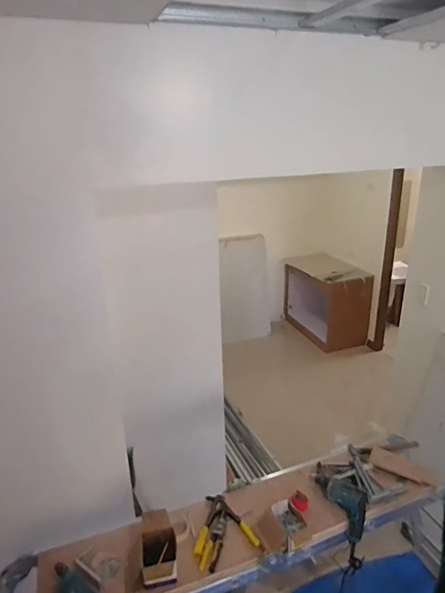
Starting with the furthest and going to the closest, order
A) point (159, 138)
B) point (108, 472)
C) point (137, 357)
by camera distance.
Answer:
point (137, 357) → point (108, 472) → point (159, 138)

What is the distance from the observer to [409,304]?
2607 mm

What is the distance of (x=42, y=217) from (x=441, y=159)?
1.608 m

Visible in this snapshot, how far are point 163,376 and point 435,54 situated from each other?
72.83 inches

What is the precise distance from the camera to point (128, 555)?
1377mm

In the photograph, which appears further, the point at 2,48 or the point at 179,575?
the point at 179,575

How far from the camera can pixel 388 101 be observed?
156.6cm

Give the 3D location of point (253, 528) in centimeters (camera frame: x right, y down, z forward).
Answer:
(11.0, 83.6, 149.7)

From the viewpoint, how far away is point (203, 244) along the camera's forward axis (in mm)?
2099

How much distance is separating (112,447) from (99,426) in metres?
0.104

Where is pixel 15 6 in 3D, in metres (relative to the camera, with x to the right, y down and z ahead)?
(-0.512, -0.719, 1.015)

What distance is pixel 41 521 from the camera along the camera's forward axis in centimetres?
153.1

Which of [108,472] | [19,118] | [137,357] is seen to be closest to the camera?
[19,118]

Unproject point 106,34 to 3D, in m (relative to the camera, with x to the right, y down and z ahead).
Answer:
(-0.326, -0.738, 1.152)

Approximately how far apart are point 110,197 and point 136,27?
0.642 meters

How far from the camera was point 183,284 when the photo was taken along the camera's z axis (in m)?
2.139

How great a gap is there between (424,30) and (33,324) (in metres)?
1.732

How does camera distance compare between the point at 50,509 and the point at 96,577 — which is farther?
the point at 50,509

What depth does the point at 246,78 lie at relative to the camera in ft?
4.523

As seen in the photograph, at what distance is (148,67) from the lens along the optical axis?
1.263 m

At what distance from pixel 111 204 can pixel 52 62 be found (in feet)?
1.906

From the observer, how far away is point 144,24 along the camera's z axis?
1.148 meters

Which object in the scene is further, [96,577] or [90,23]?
[96,577]
